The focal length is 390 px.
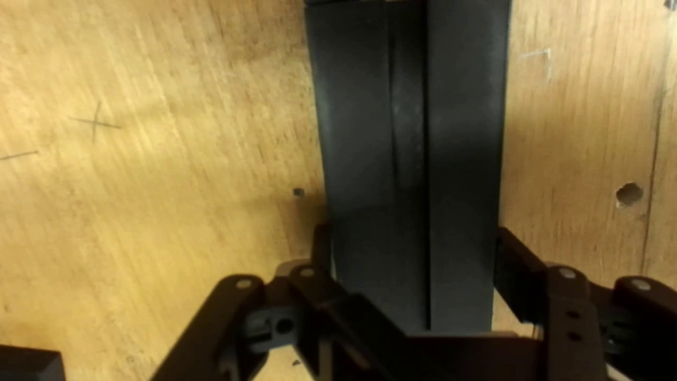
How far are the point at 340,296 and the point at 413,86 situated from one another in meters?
0.078

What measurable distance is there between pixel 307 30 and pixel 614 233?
0.489ft

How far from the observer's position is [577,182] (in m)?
0.156

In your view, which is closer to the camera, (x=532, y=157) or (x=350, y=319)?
(x=350, y=319)

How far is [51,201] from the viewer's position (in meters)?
0.168

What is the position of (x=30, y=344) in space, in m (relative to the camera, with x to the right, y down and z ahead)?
(-0.158, 0.077, 0.199)

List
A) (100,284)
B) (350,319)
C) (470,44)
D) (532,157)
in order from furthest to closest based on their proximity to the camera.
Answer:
(100,284), (532,157), (470,44), (350,319)

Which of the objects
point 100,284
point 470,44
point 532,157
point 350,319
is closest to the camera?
point 350,319

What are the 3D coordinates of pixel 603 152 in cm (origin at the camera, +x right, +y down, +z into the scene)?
(10.2, -1.6, 15.0)

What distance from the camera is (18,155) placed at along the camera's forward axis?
0.160 meters

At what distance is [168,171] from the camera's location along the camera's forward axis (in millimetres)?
160

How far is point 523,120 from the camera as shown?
147mm

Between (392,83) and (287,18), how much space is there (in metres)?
0.043

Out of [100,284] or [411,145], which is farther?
[100,284]

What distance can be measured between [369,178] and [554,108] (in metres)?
0.074

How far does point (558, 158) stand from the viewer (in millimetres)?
152

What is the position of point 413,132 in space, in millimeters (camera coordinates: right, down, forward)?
(27, -22, 142)

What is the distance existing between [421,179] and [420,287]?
1.91 inches

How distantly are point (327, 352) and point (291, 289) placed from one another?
0.023 m

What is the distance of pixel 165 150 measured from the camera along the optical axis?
0.514ft

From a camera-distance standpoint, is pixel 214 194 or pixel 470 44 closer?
pixel 470 44

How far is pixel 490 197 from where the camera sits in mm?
147

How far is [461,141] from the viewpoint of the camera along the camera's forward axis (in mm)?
139
